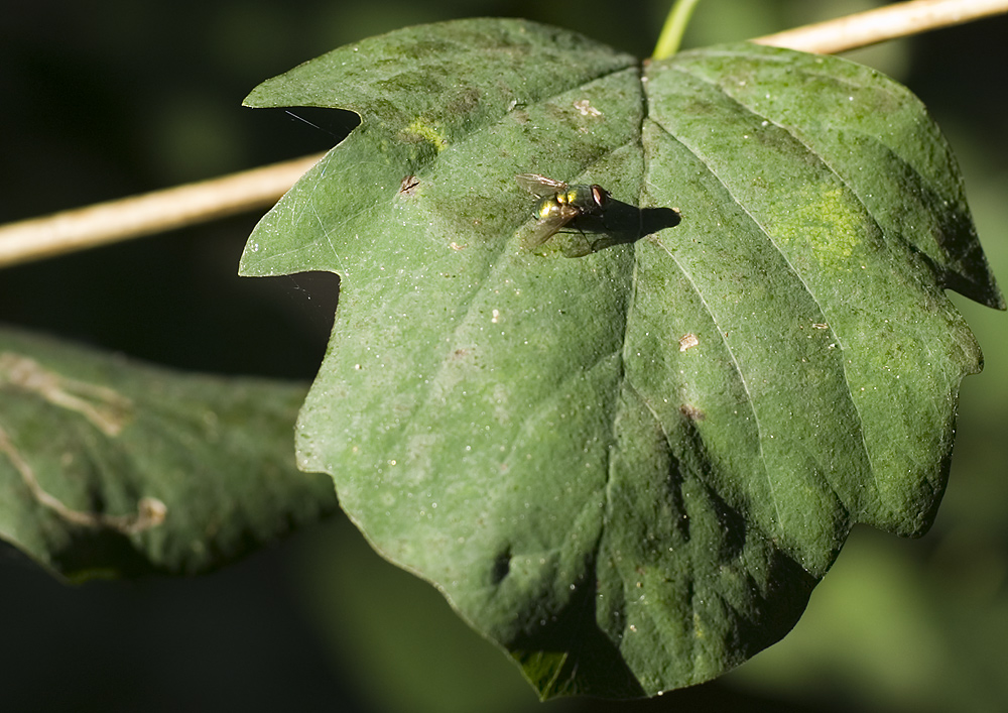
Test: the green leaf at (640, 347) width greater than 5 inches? No
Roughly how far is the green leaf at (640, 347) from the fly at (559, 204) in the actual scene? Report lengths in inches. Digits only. 0.6
